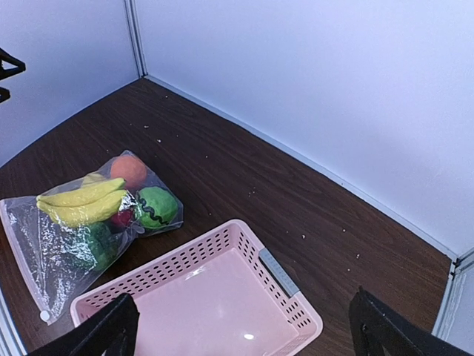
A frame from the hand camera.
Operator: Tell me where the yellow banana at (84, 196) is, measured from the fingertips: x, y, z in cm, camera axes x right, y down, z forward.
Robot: (-27.0, -2.1, 28.3)
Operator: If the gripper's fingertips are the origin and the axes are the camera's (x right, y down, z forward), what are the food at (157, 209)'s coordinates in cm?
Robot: (-13.9, 0.0, 30.7)
